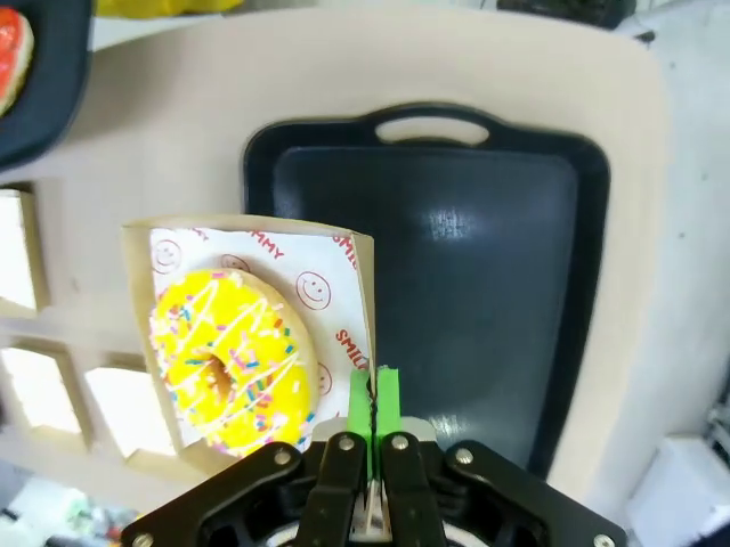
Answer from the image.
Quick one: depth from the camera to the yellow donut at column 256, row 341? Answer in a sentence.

The camera is 15.5 cm from the yellow donut at column 256, row 341.

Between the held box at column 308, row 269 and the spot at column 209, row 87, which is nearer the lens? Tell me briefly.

The held box at column 308, row 269, I think.

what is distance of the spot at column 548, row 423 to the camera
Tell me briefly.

Estimated at 37.1 cm.

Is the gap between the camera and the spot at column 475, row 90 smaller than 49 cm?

Yes.

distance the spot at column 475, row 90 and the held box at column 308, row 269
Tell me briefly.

They're about 22.9 cm apart.

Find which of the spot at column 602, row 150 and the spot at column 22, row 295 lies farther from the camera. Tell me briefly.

The spot at column 22, row 295.

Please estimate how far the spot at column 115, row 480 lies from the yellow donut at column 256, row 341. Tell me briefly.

About 50.7 cm apart.

